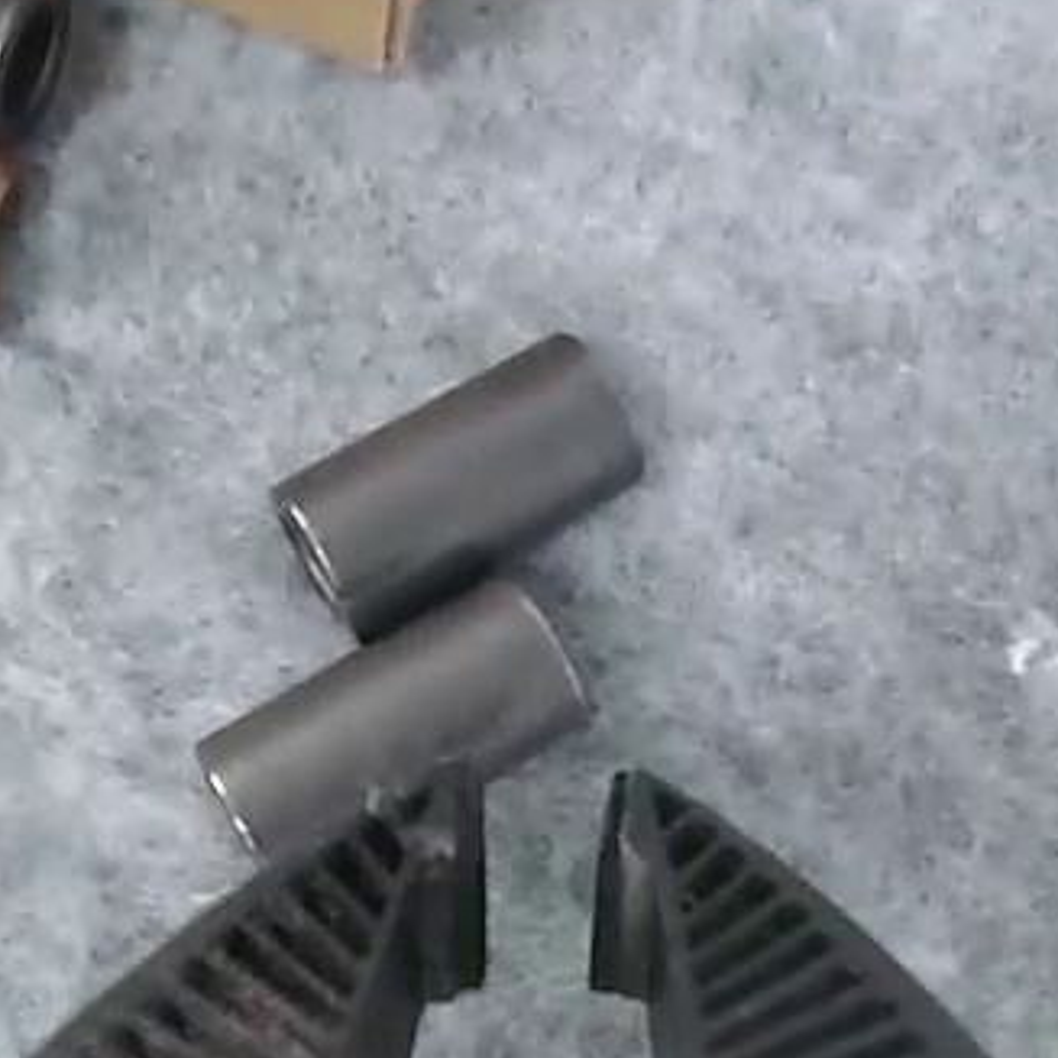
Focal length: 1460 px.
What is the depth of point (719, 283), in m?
0.170
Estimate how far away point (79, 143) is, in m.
0.161
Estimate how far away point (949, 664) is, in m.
0.165
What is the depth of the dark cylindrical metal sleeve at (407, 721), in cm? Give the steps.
Physical span ~ 3.5 cm
Endpoints: (227, 814), (558, 645)
Span in the image = sqrt((558 - 227)**2 + (814 - 645)**2) = 372 px
Depth = focal length * physical span / span in the image = 1460 * 3.5 / 372 = 13.7 cm
